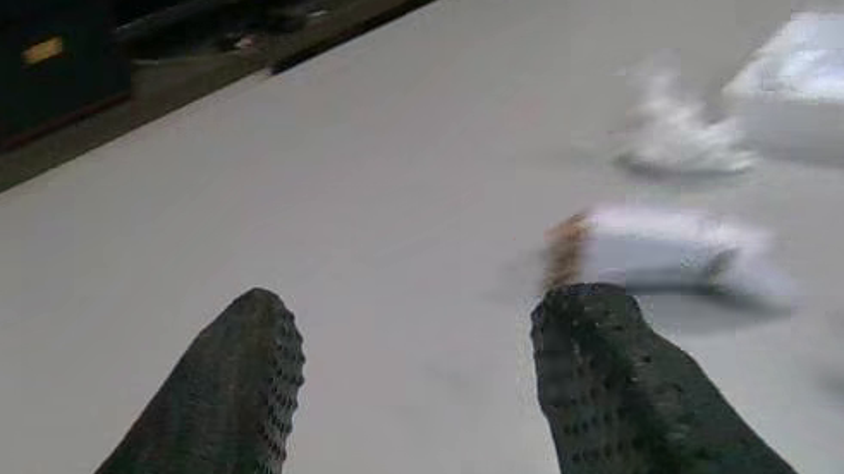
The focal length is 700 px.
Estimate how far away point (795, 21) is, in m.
0.449
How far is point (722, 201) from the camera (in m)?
0.347
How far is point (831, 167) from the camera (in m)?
0.354
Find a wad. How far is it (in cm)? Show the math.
Position in the image: (652, 248)
Edge pixels: (668, 292), (676, 210)
Size in pixels = sqrt((676 - 668)^2 + (292 - 210)^2) = 82 px
Physical size ≈ 3.4 cm
Depth = focal length * physical size / size in pixels = 700 * 3.4 / 82 = 29.0 cm
